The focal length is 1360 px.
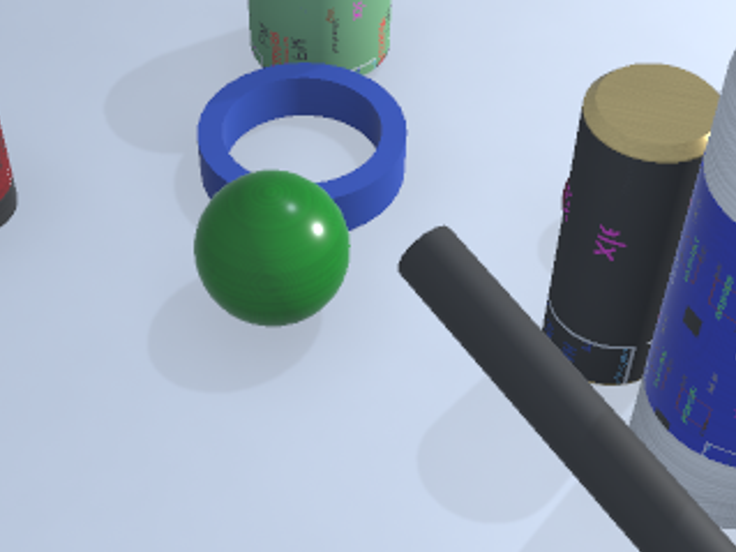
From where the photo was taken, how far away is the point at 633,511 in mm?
391

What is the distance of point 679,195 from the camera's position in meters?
0.49

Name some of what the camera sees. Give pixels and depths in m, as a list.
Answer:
- can (626, 215): 0.502 m
- ball (271, 248): 0.549 m

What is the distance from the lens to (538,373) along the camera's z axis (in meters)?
0.41

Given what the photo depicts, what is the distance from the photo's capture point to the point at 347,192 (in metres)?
0.62
